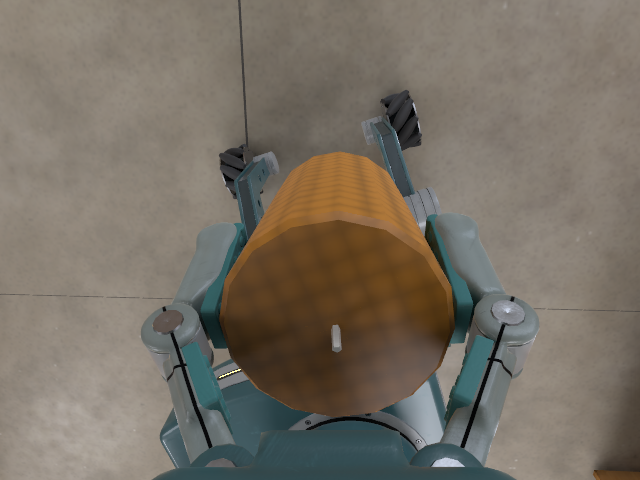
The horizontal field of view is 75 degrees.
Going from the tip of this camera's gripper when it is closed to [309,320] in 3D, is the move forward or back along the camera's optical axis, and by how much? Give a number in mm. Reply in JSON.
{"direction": "back", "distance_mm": 26}

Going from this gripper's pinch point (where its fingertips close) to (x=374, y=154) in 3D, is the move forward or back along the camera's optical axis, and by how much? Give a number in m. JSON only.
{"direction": "forward", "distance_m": 1.024}

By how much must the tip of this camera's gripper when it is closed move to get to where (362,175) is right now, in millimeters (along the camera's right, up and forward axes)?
(8, 23, 7)

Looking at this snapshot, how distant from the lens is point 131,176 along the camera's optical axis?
3.930 ft

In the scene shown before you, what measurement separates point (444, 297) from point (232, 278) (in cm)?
4.6

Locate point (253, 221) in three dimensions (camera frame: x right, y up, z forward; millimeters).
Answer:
(-137, 38, 865)

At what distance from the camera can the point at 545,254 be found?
4.000 feet

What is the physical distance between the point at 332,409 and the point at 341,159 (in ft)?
0.270

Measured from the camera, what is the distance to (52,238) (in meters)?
1.277

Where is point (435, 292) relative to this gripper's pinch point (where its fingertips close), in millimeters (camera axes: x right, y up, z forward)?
(20, -8, -30)

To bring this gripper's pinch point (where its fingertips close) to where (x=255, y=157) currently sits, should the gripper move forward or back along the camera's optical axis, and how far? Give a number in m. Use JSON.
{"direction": "forward", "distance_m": 0.964}

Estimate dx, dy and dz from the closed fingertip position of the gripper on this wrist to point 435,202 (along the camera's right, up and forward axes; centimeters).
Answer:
(21.0, 7.3, 65.8)

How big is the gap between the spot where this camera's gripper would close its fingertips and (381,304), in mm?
31

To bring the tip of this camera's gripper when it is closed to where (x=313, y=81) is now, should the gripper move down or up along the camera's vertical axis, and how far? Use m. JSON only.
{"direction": "up", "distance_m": 0.415}

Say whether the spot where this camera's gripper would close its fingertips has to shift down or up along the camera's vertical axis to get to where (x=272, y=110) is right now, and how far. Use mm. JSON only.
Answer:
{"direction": "up", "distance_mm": 349}

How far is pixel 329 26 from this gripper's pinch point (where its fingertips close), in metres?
1.065

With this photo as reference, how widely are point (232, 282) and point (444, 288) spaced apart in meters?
0.046

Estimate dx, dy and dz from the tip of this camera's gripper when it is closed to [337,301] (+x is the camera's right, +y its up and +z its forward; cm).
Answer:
(-0.1, -1.0, -2.8)

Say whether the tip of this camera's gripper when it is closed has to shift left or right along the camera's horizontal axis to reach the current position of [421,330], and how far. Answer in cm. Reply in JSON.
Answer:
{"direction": "right", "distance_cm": 1.8}

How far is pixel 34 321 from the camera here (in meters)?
1.384
